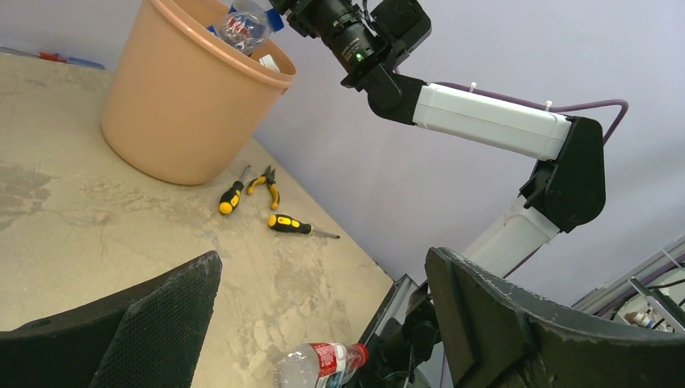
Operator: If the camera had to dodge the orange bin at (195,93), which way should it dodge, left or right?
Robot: Right
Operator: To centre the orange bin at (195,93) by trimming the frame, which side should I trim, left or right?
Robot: Right
